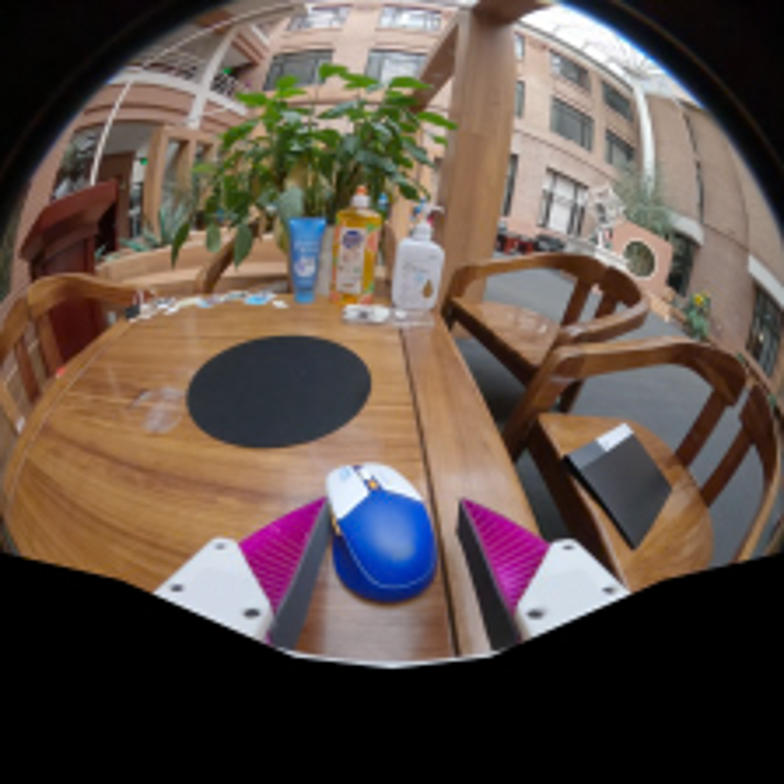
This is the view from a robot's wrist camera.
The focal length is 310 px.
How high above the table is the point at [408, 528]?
0.039 meters
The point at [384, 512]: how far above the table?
0.039 meters
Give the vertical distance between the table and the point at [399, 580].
0.026 meters
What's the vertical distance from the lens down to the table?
0.197 meters
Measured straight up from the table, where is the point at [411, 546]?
0.036 meters
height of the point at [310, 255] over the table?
0.086 meters
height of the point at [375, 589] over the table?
0.019 meters
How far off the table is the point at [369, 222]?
0.154 meters
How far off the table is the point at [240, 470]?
0.000 meters
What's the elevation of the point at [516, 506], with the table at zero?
0.000 meters
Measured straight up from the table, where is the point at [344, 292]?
0.023 meters
